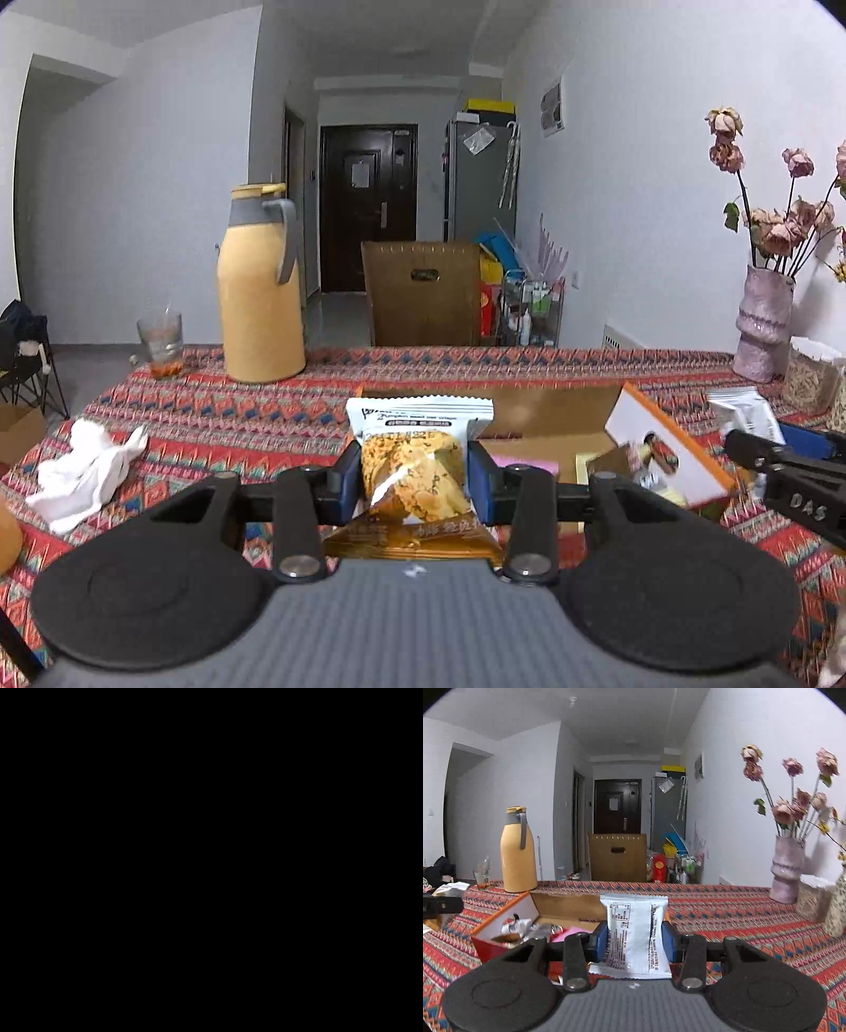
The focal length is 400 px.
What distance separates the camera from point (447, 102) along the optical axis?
4.123 metres

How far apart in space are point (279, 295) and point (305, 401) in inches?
6.72

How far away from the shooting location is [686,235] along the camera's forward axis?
102.7cm

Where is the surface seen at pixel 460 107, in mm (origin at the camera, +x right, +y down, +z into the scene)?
(486, -2766, 3796)

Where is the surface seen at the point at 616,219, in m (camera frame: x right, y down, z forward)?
(0.863, -0.583, 1.492)

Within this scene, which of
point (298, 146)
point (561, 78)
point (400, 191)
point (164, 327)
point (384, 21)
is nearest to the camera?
point (164, 327)

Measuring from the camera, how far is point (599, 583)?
0.050m

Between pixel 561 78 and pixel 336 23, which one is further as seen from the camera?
pixel 336 23

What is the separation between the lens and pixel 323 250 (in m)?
4.778

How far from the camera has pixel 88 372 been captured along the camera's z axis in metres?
2.320

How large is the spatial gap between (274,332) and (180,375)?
0.215 meters

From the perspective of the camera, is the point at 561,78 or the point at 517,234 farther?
the point at 517,234

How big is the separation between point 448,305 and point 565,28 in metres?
1.916

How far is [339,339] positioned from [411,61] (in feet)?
9.902

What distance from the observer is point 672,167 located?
1.044 m

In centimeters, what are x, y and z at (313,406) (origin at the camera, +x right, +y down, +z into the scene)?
(-14.4, 7.3, 53.3)

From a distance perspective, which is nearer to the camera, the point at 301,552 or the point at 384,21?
the point at 301,552

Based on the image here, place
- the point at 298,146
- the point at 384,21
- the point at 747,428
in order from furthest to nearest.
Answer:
the point at 298,146
the point at 384,21
the point at 747,428

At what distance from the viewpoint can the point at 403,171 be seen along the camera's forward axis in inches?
176.98

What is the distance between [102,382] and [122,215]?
131.6 cm

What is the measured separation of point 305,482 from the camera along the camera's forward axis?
93 millimetres

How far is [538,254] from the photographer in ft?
8.215

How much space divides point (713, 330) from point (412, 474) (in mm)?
1191
